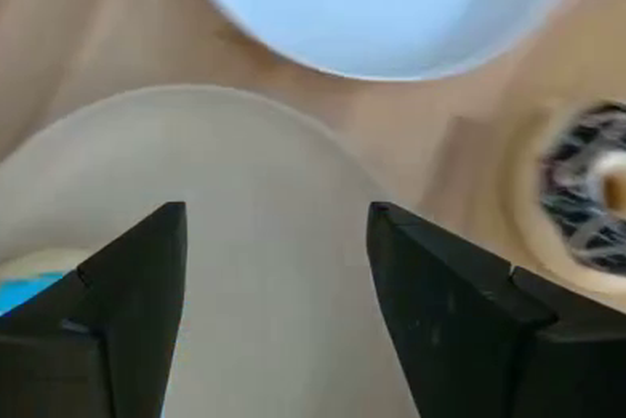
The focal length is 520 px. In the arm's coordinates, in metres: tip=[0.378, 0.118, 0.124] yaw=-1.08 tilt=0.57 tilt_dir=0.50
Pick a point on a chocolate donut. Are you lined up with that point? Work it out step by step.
Chocolate donut: pixel (618, 191)
Going straight down, the gripper lands at: (266, 245)
Offset right in the picture ≈ 0.151 m
Offset up in the picture ≈ 0.022 m
Picture right, in the arm's axes = (cos(yaw), sin(yaw)) = (cos(-1.08), sin(-1.08)) = (0.471, -0.882)
Picture up, in the arm's axes = (-sin(yaw), cos(yaw)) = (0.882, 0.471)
Move = offset right × picture right + offset up × picture up = 0.151 × (0.471, -0.882) + 0.022 × (0.882, 0.471) = (0.091, -0.123) m
New position = tip + move = (0.378, 0.118) + (0.091, -0.123) = (0.469, -0.005) m
Length of the move = √(0.091² + (-0.123)²) = 0.153 m
Lined up (within 0.02 m)? 0.153 ≥ 0.02, so no
